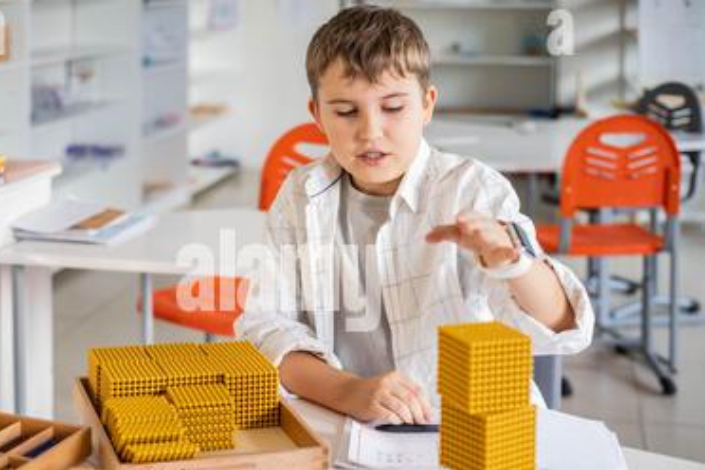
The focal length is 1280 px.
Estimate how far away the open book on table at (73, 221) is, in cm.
304.9
